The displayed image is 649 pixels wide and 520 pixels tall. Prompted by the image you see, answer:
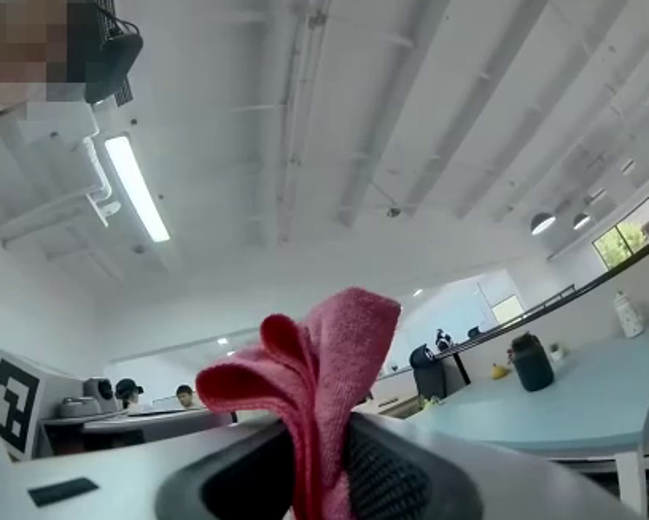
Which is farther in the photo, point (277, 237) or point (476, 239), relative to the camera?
point (476, 239)

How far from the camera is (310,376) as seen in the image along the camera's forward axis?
94 millimetres

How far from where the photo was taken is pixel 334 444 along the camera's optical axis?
0.263 feet

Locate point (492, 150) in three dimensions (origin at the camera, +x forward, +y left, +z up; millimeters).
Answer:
(3738, -3014, 2074)

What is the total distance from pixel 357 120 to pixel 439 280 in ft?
10.220

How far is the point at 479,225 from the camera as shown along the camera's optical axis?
16.840 feet

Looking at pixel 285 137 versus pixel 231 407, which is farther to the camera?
pixel 285 137

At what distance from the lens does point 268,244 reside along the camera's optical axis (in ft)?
11.985

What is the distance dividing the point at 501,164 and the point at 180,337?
20.073 feet

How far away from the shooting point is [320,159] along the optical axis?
298.0 centimetres

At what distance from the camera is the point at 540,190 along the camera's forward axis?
4510mm

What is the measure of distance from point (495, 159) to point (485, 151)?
1.486ft

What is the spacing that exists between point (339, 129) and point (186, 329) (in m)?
3.161

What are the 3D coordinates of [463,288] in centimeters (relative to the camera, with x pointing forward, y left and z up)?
(618.0, -392.2, -73.5)

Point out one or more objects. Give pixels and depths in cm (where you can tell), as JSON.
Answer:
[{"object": "dark vessel", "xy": [528, 363], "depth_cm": 68.2}, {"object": "pink cloth", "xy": [333, 352], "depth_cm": 9.8}, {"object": "table", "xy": [584, 411]}]

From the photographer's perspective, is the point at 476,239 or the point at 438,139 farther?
the point at 476,239

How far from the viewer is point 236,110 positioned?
2.000 meters

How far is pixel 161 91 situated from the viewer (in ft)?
5.323
